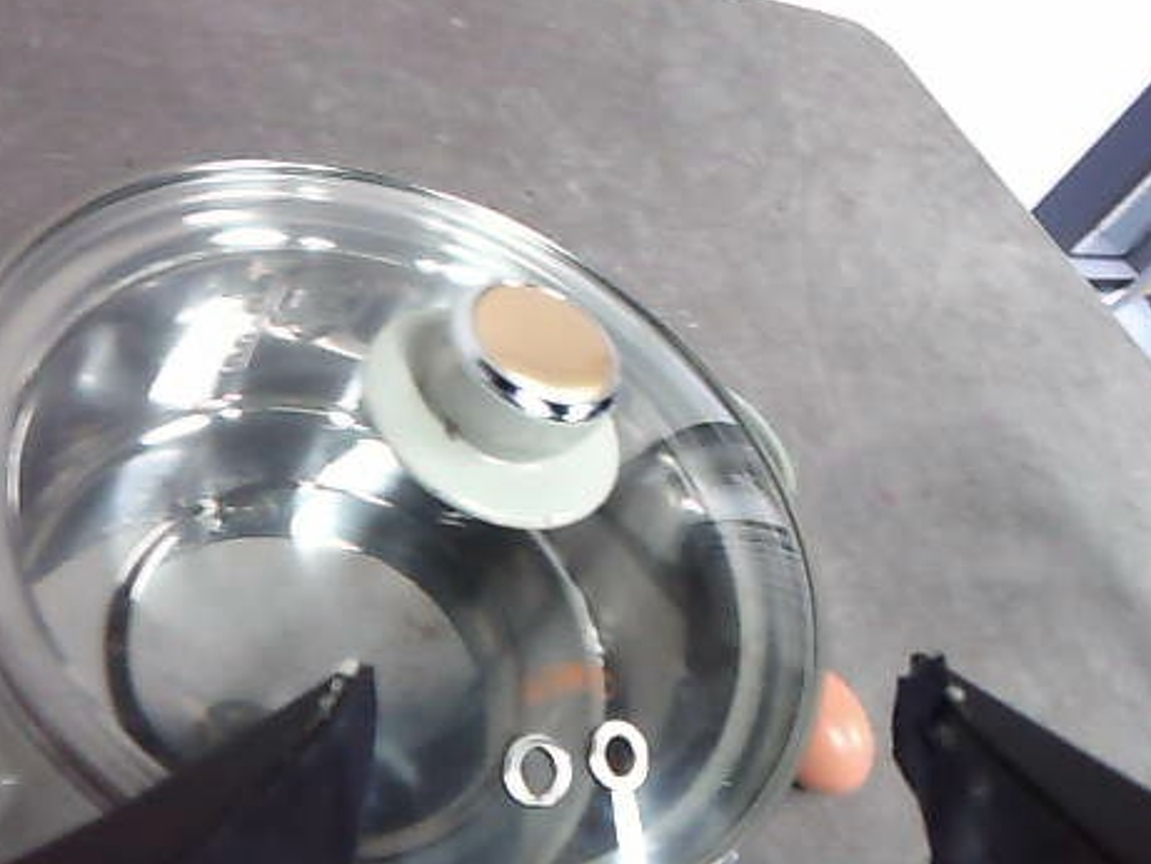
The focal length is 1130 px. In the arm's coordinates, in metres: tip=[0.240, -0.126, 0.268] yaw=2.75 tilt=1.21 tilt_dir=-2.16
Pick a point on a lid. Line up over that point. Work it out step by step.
Lid: pixel (398, 545)
Where the gripper would land: below the image
Offset right in the image ≈ 0.013 m
Offset up in the image ≈ 0.200 m
Image right, in the arm's axes = (cos(yaw), sin(yaw)) = (cos(2.75), sin(2.75)) = (-0.924, 0.382)
Image up, in the arm's axes = (-sin(yaw), cos(yaw)) = (-0.382, -0.924)
Move = offset right × image right + offset up × image up = 0.013 × (-0.924, 0.382) + 0.200 × (-0.382, -0.924) = (-0.088, -0.180) m
New position = tip + move = (0.240, -0.126) + (-0.088, -0.180) = (0.152, -0.306) m
Distance to move = √((-0.088)² + (-0.180)²) = 0.200 m
Already lined up (within 0.02 m)? 0.200 ≥ 0.02, so no
